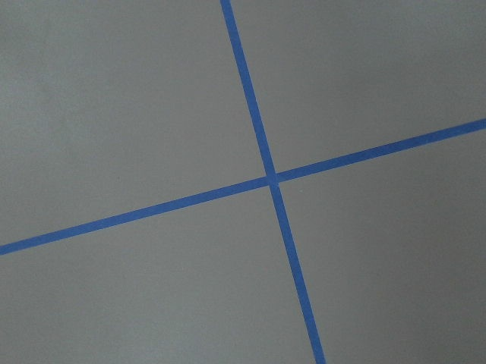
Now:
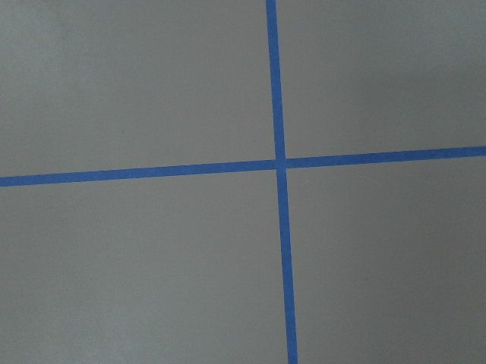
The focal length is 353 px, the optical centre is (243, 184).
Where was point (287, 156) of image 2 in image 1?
[277, 171]
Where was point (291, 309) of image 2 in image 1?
[310, 316]
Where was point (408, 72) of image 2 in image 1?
[377, 67]
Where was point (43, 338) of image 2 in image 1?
out of view
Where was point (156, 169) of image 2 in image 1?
[156, 207]
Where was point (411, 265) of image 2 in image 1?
[418, 253]
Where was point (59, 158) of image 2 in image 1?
[64, 214]
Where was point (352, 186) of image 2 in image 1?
[345, 187]
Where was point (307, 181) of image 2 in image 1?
[300, 191]
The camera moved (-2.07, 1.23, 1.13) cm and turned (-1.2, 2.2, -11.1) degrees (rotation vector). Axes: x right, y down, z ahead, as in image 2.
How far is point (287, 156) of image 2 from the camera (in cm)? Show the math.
Same point in image 1: (277, 171)
Lens distortion: small
With the camera's turn undone = (277, 171) rotated by (1.2, -2.2, 11.1) degrees = (266, 169)
Shift in x = 266 - 287 = -21 px
Pixels from centre = 266 - 243 = 23 px
Depth = (focal length * move right - pixels from centre * move ahead) / shift = (353 * (-2.07) - 23 * 1.13) / (-21) = (-730.71 - 25.99) / (-21) = -756.7 / (-21) = 36.0 cm
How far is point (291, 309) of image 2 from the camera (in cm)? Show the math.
Same point in image 1: (310, 316)
Lens distortion: small
With the camera's turn undone = (310, 316) rotated by (1.2, -2.2, 11.1) degrees = (270, 316)
Shift in x = 270 - 291 = -21 px
Pixels from centre = 270 - 243 = 27 px
Depth = (focal length * move right - pixels from centre * move ahead) / shift = (353 * (-2.07) - 27 * 1.13) / (-21) = (-730.71 - 30.51) / (-21) = -761.22 / (-21) = 36.2 cm
